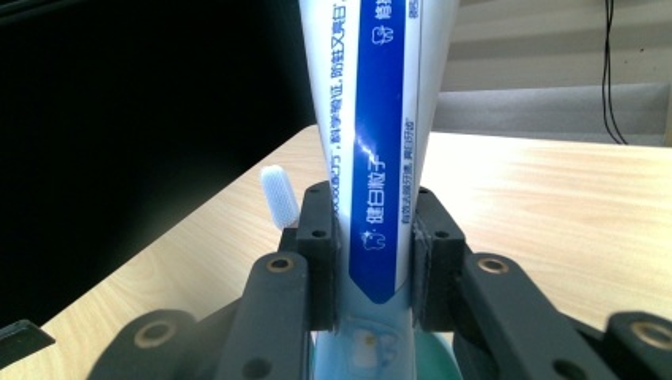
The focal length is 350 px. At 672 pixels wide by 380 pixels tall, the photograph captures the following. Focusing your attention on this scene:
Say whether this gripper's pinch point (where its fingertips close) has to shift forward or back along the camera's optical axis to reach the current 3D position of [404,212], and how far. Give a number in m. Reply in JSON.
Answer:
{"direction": "back", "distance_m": 0.028}

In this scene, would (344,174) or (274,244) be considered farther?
(274,244)

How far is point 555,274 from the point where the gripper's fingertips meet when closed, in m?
0.197

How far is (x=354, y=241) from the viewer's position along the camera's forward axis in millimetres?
86

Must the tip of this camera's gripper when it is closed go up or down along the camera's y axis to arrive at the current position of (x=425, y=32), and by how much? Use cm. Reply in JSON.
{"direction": "up", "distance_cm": 4.3}

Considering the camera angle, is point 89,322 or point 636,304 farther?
point 89,322

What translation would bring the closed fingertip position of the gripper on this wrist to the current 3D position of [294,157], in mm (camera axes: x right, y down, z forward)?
(-71, -59, 410)

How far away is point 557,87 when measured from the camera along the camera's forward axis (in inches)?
46.98

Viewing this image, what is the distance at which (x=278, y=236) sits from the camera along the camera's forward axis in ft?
1.233

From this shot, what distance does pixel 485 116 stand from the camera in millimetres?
1431

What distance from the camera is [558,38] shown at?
1.099 m

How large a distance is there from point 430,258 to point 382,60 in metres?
0.046

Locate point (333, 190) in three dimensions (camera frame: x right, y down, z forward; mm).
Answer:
(0, 0, 87)

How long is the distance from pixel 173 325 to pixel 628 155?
1.250ft

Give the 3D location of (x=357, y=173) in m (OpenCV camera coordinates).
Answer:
(0.005, -0.004, 0.083)

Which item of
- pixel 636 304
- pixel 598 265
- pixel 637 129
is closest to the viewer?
pixel 636 304

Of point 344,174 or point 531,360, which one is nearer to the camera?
point 531,360

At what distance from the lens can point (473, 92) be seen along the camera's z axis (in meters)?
1.395

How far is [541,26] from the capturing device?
110.6 centimetres

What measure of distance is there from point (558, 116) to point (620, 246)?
1226 millimetres

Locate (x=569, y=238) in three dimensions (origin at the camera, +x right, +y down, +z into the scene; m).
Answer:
(0.177, 0.036, 0.256)

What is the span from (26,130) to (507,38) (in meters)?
1.477

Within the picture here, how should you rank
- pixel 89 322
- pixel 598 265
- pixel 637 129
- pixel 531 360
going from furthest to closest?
pixel 637 129
pixel 89 322
pixel 598 265
pixel 531 360

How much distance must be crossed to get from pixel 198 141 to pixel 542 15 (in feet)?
3.958

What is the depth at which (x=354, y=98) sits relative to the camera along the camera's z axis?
0.078 m

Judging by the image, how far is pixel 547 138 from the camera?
1.326m

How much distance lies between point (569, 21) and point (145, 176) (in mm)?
1416
